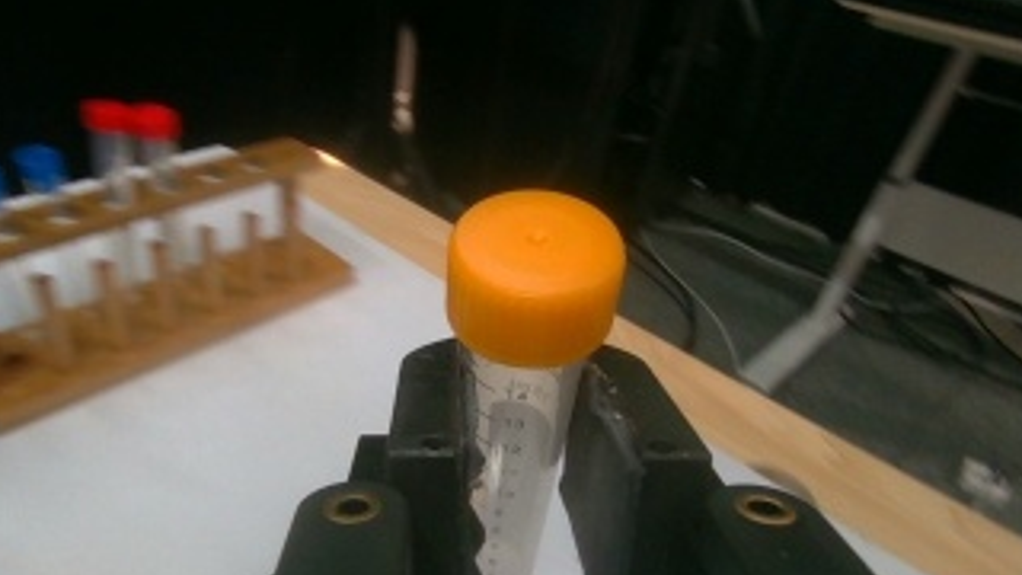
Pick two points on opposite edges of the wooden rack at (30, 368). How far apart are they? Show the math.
True span ~ 10.5 cm
Edge pixels: (99, 186), (172, 360)
Span in the image = sqrt((172 - 99)**2 + (360 - 186)**2) = 189 px
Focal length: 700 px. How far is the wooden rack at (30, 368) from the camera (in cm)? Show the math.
Distance = focal length * true span / span in the image = 700 * 10.5 / 189 = 38.9 cm
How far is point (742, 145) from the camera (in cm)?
202.5
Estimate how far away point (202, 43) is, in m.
1.283
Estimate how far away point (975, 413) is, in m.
1.473
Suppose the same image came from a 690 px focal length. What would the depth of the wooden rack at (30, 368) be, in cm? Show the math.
Distance = focal length * true span / span in the image = 690 * 10.5 / 189 = 38.3 cm
